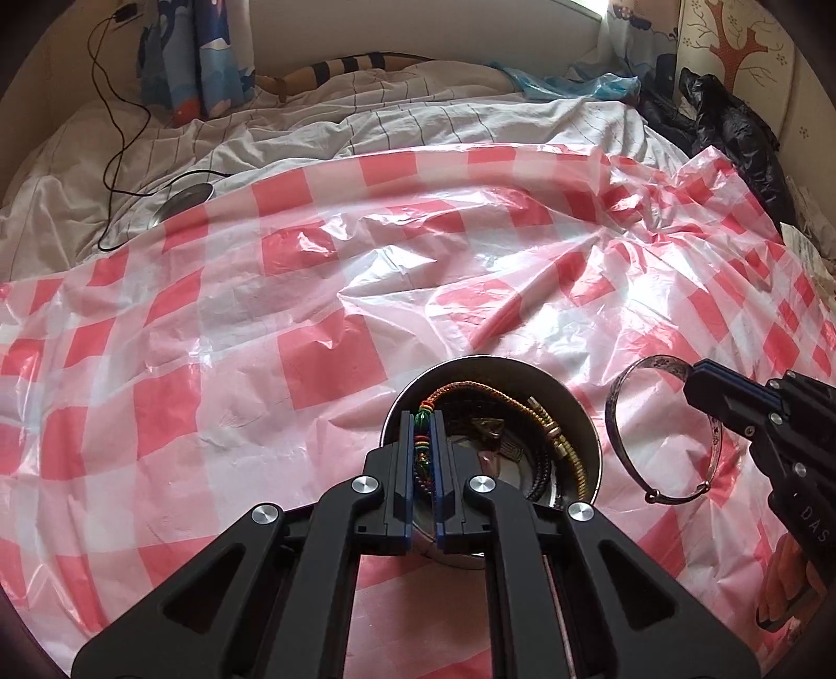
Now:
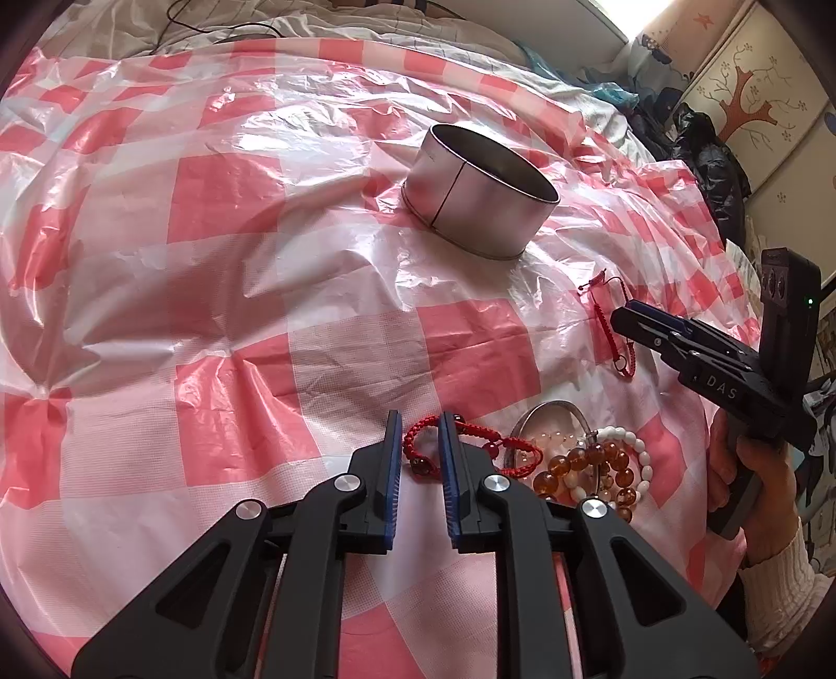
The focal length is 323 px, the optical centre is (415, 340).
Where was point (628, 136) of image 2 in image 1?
[648, 134]
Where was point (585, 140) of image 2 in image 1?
[613, 176]
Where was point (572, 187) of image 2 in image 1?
[622, 293]
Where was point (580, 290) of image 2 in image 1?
hidden
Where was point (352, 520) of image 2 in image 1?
on the gripper
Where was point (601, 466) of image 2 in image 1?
out of view
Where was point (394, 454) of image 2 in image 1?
on the gripper
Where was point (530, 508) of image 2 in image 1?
on the gripper
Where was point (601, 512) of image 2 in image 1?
on the gripper
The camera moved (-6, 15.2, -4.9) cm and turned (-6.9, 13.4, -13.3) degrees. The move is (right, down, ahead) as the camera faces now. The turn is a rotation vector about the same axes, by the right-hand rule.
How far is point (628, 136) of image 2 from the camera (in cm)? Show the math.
Same point in image 1: (648, 134)
Lens distortion: too large to triangulate
Estimated depth ≈ 67.3 cm
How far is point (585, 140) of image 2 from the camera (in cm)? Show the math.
Same point in image 1: (613, 176)
Lens distortion: too large to triangulate
Estimated depth ≈ 47.9 cm
